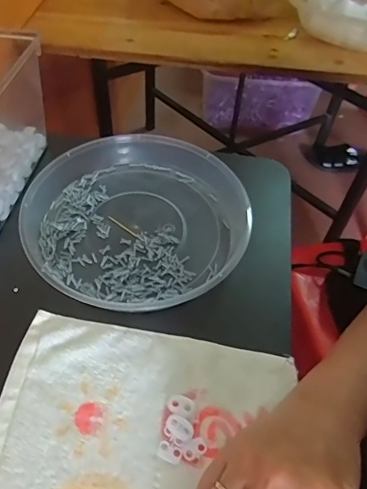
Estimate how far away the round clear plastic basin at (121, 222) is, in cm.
45.7
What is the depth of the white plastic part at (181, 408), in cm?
34.1
